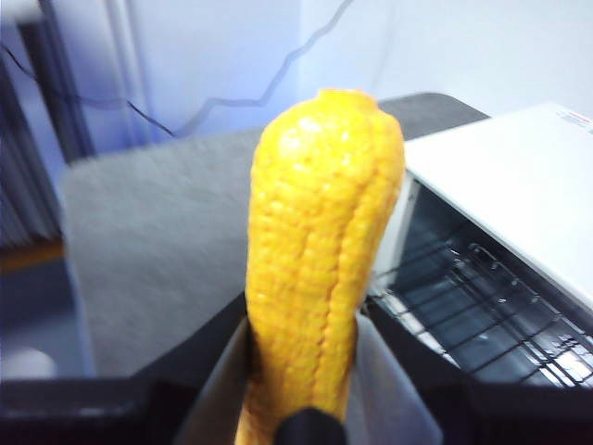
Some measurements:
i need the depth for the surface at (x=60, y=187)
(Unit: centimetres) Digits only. 61.4
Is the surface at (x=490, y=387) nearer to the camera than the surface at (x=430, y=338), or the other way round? surface at (x=490, y=387)
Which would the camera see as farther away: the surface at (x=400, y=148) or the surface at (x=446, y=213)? surface at (x=446, y=213)
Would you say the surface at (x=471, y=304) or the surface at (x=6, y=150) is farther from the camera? surface at (x=6, y=150)
